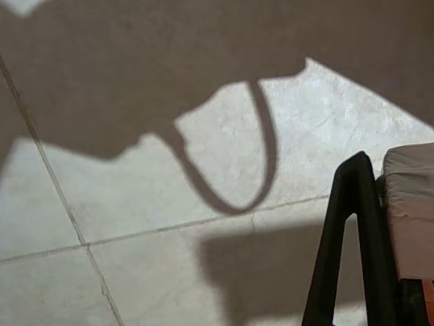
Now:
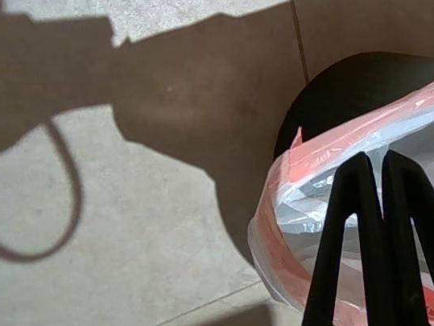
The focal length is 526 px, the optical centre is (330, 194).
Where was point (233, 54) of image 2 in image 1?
out of view
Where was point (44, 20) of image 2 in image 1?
out of view
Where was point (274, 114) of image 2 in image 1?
out of view
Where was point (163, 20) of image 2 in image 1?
out of view
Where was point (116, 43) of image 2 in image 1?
out of view
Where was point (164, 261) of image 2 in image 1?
[275, 130]
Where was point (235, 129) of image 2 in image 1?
out of view
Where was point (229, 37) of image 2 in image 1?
out of view
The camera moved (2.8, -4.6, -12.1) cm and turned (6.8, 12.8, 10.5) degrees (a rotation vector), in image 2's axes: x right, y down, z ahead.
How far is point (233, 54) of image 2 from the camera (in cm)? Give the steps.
In image 1: out of view, so can't triangulate
Estimated depth ≈ 41.9 cm
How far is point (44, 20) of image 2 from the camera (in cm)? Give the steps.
In image 1: out of view, so can't triangulate
Estimated depth ≈ 35.3 cm
